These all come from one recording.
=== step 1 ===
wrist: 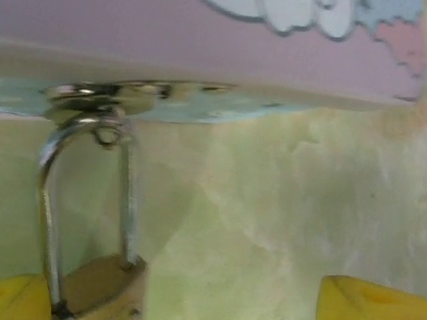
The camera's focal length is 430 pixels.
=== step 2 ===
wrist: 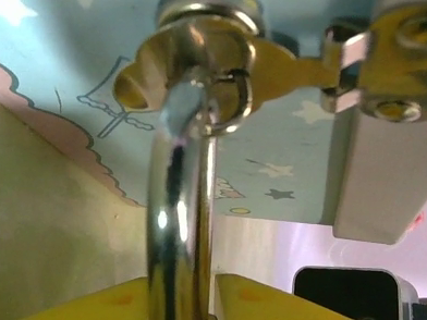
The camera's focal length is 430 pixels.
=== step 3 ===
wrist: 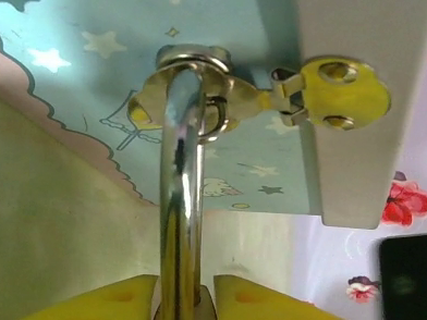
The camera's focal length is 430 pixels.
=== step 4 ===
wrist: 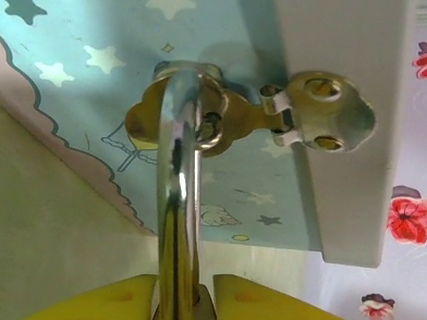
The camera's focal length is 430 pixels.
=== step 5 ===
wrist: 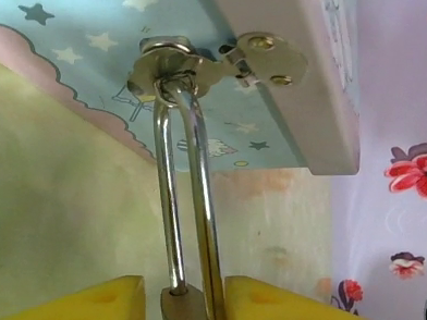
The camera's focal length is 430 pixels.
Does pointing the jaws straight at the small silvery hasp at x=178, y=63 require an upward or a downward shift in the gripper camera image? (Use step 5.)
up

